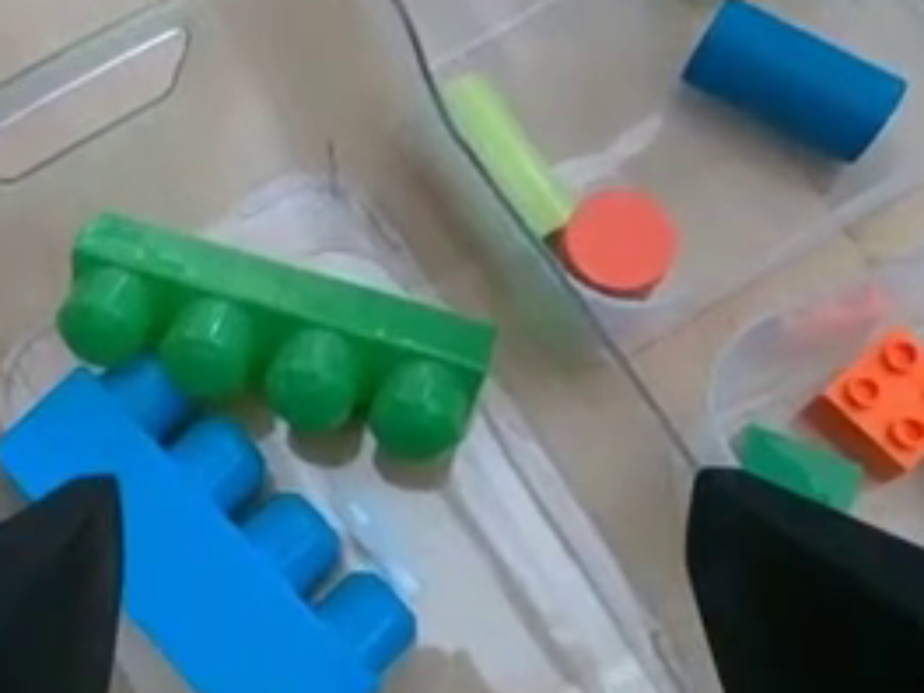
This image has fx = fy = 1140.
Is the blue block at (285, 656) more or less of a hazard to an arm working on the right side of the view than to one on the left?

less

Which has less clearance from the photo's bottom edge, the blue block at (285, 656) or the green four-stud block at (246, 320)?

the blue block

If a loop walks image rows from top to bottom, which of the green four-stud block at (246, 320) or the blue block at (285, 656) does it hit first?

the green four-stud block

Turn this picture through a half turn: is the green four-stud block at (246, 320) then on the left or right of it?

right

